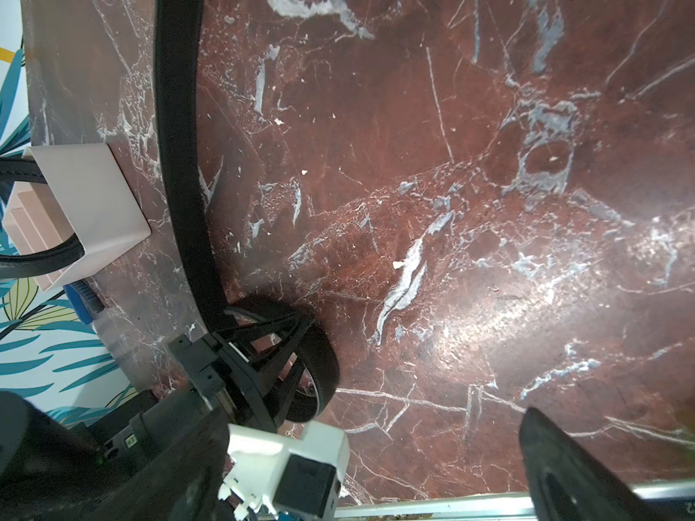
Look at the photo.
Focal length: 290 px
1. Of the pale pink storage roll at <93, 197> or the coil at <319, 361>, which one would someone be wrong to call the one on the right in this photo?
A) the coil
B) the pale pink storage roll
B
2. A list of the two items meant to run from right to left was accidentally written left to right. Which item heads that mistaken list, the pale pink storage roll at <93, 197> or the coil at <319, 361>?
A) the coil
B) the pale pink storage roll
B
